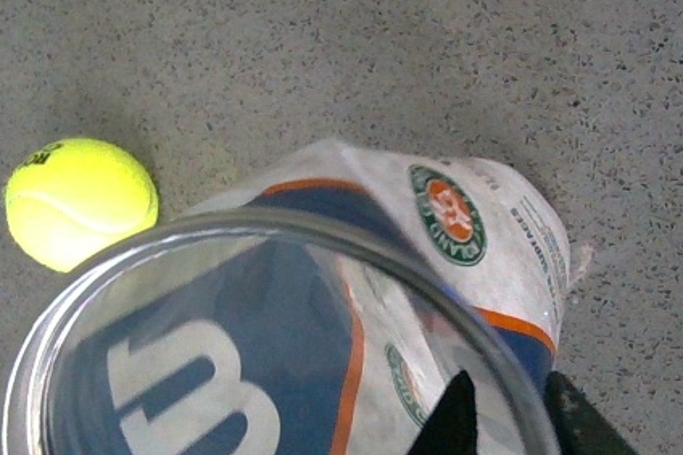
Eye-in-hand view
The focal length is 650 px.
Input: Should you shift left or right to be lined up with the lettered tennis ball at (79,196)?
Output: left
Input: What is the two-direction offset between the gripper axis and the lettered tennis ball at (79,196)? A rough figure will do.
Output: 18cm left; 5cm down
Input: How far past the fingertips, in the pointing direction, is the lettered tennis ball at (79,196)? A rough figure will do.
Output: 20cm
